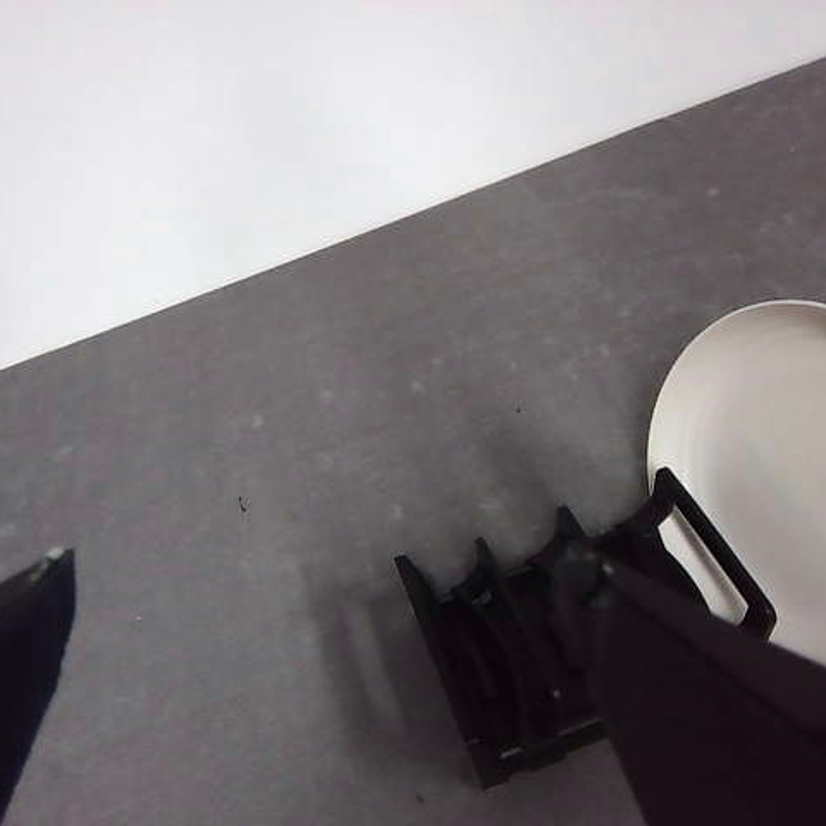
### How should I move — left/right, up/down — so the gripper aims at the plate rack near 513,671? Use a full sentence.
For a straight-on approach to the plate rack near 513,671, shift the end effector 0.117 m to the right and 0.240 m down.

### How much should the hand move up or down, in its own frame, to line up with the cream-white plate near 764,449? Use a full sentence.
The up/down move of the end effector in its own frame that lines it up with the cream-white plate near 764,449 is 0.109 m down.

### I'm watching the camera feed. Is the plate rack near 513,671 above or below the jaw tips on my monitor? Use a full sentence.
In the picture, the plate rack near 513,671 is below the jaw tips.

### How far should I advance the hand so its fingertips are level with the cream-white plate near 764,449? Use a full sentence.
Projected onto the approach axis, the distance from the fingertips to the cream-white plate near 764,449 comes to 0.309 m.

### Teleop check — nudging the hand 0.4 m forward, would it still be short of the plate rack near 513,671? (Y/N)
N

